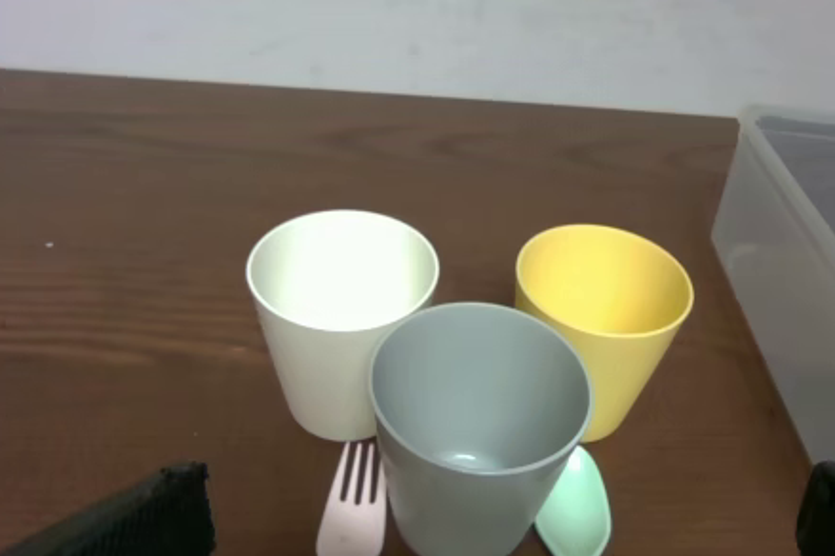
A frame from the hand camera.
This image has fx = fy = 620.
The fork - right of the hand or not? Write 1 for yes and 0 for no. 0
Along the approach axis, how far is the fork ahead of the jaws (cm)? 10.0 cm
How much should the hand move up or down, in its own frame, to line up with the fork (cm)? 12.9 cm down
